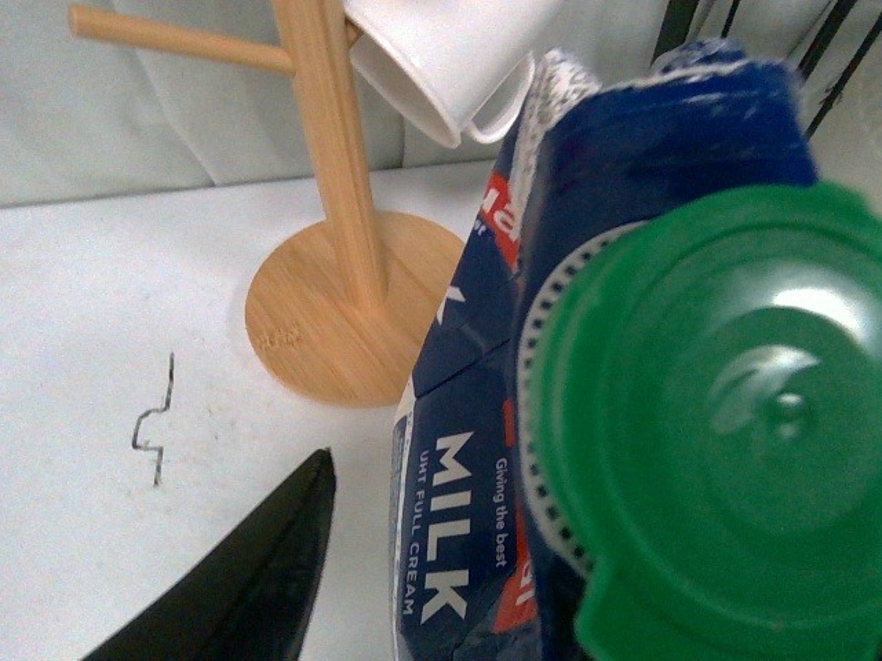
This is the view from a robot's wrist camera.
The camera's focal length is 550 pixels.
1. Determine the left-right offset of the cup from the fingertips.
0.9 centimetres to the left
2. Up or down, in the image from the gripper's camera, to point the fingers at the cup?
up
